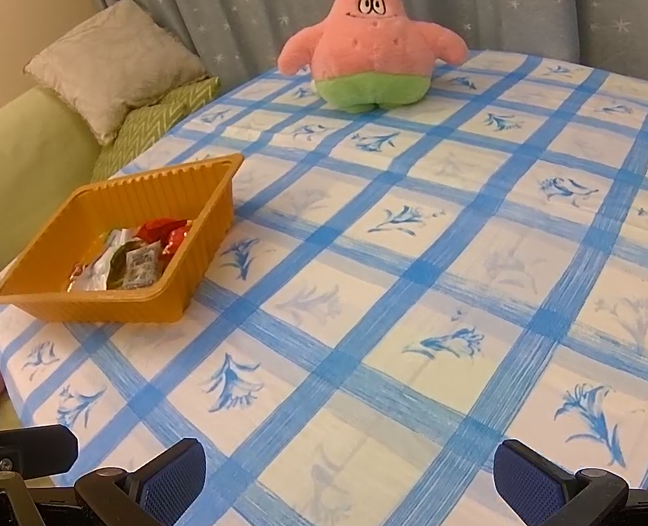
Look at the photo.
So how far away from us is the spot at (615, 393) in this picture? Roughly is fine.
~0.27 m
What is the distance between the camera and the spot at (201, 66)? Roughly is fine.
~1.46 m
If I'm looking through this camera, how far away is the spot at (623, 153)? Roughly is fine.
~0.47 m
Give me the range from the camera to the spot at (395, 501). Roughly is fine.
~0.26 m
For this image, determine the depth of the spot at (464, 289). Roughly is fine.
~0.38 m
